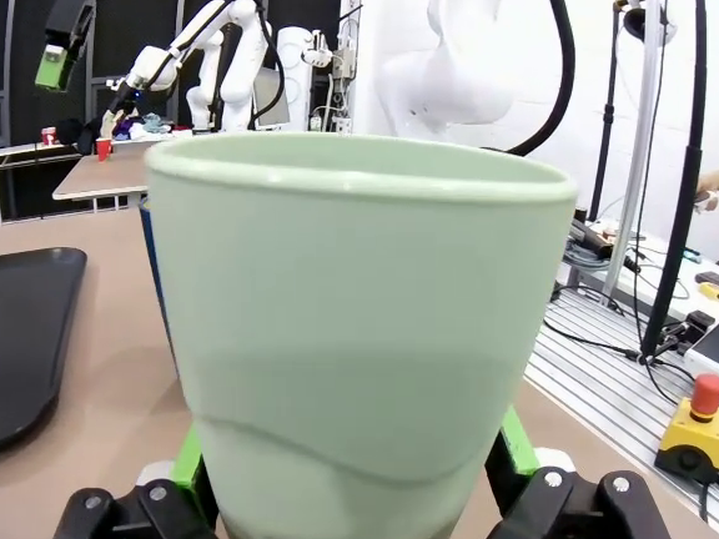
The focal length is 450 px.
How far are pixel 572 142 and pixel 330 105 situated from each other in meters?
2.525

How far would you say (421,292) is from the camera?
2.39 inches

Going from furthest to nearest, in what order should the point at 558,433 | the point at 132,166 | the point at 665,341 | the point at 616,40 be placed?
the point at 132,166 > the point at 616,40 > the point at 665,341 > the point at 558,433

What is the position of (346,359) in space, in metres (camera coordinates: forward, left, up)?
(0.064, 0.002, -0.013)

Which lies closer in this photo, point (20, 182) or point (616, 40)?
point (616, 40)

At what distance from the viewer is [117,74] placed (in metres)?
3.732

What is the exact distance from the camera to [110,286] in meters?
0.393

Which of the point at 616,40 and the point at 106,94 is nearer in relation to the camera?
the point at 616,40

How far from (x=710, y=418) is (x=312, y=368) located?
1.619 ft

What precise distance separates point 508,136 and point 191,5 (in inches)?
132.94

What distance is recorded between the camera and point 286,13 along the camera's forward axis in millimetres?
4331

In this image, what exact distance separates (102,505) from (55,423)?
0.603 feet

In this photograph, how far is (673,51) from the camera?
1780 mm

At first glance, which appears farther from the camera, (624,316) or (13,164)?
(13,164)

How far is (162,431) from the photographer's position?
8.82 inches

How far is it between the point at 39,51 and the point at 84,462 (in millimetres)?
4753

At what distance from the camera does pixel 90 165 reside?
74.23 inches

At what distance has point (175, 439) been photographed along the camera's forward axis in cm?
21.9

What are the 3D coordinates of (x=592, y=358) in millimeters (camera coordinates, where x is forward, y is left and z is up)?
(607, -349, -131)

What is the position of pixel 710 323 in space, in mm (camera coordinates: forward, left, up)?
(617, -614, -88)

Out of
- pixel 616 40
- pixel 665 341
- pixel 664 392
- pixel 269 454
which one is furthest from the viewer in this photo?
pixel 616 40

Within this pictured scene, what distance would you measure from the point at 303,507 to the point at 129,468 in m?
0.164

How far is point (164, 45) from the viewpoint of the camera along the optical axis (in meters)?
3.866
